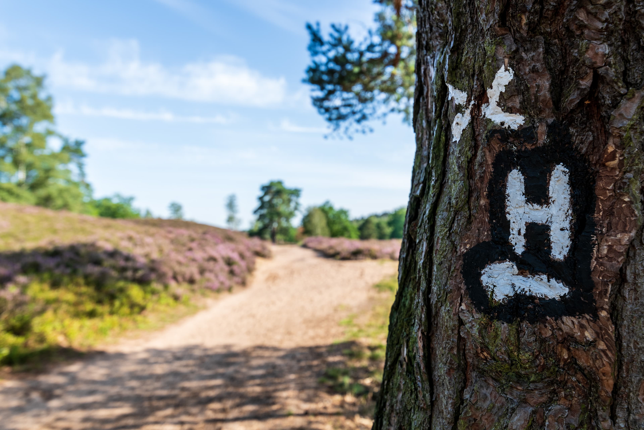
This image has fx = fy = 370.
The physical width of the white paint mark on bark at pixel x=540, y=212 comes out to 51 millimeters.
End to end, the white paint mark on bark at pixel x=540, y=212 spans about 82 millimeters.
